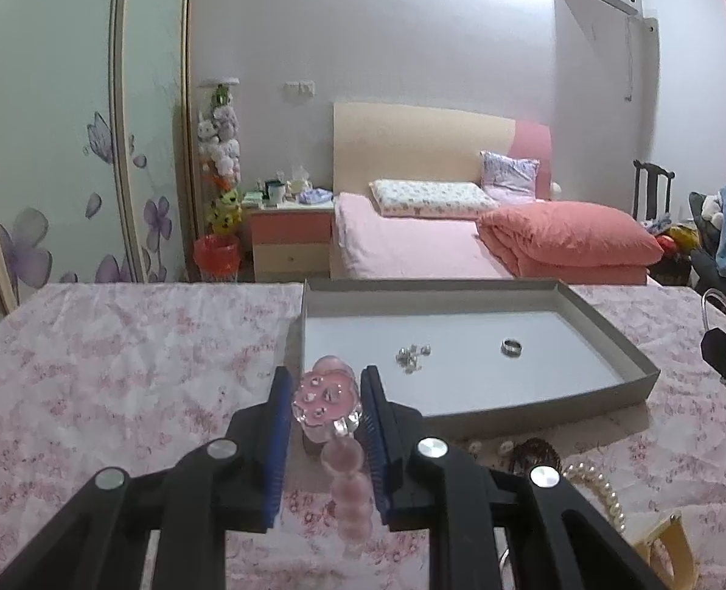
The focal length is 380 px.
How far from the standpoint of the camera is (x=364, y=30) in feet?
5.938

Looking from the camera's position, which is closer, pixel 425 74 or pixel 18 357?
pixel 18 357

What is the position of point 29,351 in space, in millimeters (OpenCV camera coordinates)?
(-356, 64, 280)

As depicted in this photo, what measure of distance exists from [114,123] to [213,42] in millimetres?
1029

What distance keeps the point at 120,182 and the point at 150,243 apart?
0.372 metres

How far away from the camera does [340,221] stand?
1.807 m

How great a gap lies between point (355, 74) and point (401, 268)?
4.457 ft

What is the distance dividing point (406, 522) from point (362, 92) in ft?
7.481

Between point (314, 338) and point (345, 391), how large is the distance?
23.9 centimetres

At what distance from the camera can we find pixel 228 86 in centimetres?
174.1

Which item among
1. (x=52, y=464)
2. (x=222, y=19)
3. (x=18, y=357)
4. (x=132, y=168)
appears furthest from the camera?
(x=222, y=19)

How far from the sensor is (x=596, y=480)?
0.675 ft

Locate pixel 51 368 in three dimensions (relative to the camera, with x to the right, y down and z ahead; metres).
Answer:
(-0.299, 0.075, 0.264)

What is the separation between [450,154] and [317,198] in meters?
0.863

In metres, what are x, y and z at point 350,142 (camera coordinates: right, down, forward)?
(-0.059, -0.882, 2.041)

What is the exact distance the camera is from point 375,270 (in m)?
1.278

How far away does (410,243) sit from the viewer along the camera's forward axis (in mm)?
1512

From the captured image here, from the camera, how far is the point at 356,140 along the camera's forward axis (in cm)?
204.2

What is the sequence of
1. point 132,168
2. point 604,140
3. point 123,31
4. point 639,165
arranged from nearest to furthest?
point 123,31 < point 132,168 < point 639,165 < point 604,140

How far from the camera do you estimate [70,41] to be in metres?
0.704

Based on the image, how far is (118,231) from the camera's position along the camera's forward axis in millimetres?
1248

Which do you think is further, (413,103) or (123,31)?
(413,103)

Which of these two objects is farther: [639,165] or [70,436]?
[639,165]
